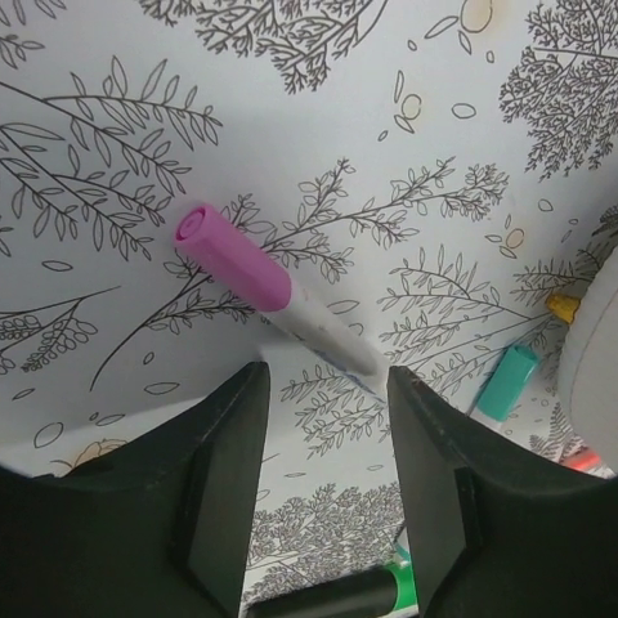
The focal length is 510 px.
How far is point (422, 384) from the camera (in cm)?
12.4
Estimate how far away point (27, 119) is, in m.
0.093
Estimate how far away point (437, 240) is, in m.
0.152
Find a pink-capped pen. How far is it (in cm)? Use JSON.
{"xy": [207, 238], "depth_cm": 11.2}
